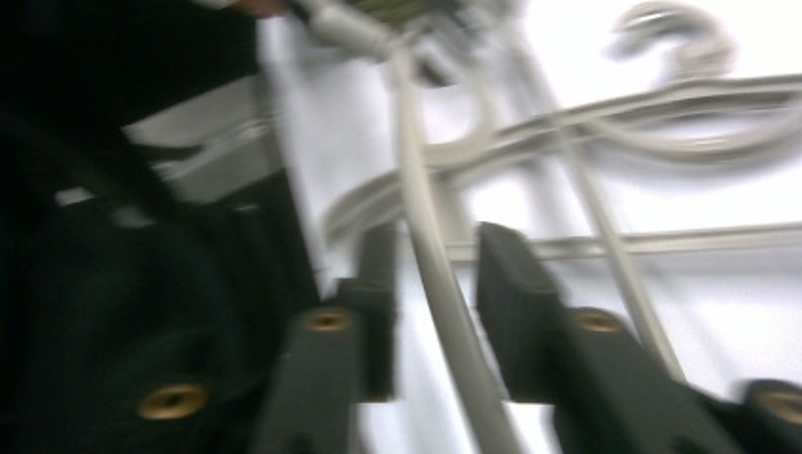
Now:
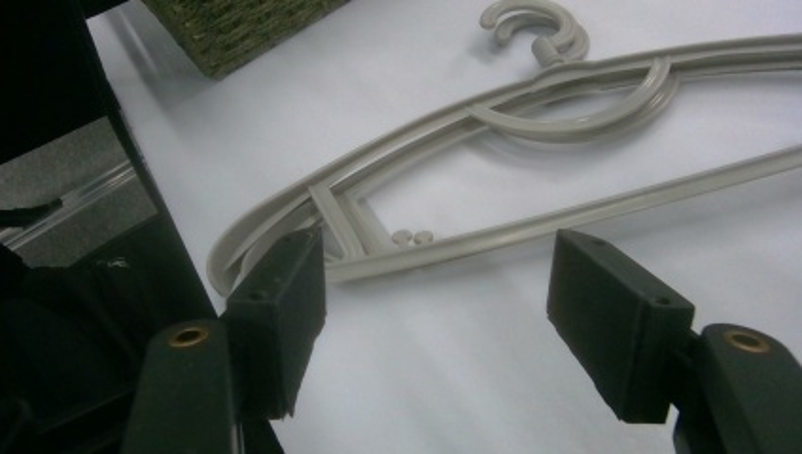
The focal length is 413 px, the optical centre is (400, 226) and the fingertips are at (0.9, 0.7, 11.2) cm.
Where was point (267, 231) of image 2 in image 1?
[371, 205]
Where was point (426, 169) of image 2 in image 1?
[528, 169]
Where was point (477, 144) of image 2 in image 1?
[587, 151]
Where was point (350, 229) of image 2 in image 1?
[443, 215]
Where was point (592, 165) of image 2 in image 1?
[709, 191]
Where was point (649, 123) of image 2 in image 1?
[784, 155]
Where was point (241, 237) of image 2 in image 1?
[348, 207]
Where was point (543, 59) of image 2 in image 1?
[679, 70]
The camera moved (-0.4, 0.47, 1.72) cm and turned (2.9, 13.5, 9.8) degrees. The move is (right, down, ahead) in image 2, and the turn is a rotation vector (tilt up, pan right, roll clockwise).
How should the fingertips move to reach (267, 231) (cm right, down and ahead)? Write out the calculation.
Match in image 1: (371, 205)
Lens distortion: small
With the camera's turn undone = (371, 205) rotated by (-2.9, -13.5, -9.8) degrees = (269, 240)
Parallax in y = 240 - 231 = 9 px, too small to triangulate
Estimated depth ≈ 21.2 cm
Right of the camera = (x - centre x) × depth / focal length = (267 - 400) × 21.2 / 413 = -6.8 cm
Down from the camera = (y - centre y) × depth / focal length = (231 - 226) × 21.2 / 413 = 0.3 cm
Offset = (right, down, depth) - fingertips = (-6.8, 0.3, 21.2) - (0.9, 0.7, 11.2) = (-7.7, -0.4, 10.0) cm
Between the fingers? no
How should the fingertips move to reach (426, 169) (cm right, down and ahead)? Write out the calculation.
Match in image 1: (528, 169)
Lens distortion: small
With the camera's turn undone = (528, 169) rotated by (-2.9, -13.5, -9.8) degrees = (418, 180)
Parallax in y = 180 - 169 = 11 px
Pixels from centre = 180 - 226 = -46 px
Depth = (focal length × move down - pixels from centre × move ahead) / parallax = (413 × 0.47 - (-46) × 1.72) / 11 = (194.11 - (-79.12)) / 11 = 273.23 / 11 = 24.8 cm
Right of the camera = (x - centre x) × depth / focal length = (426 - 400) × 24.8 / 413 = 1.6 cm
Down from the camera = (y - centre y) × depth / focal length = (169 - 226) × 24.8 / 413 = -3.4 cm
Offset = (right, down, depth) - fingertips = (1.6, -3.4, 24.8) - (0.9, 0.7, 11.2) = (0.7, -4.1, 13.6) cm
Between the fingers? no
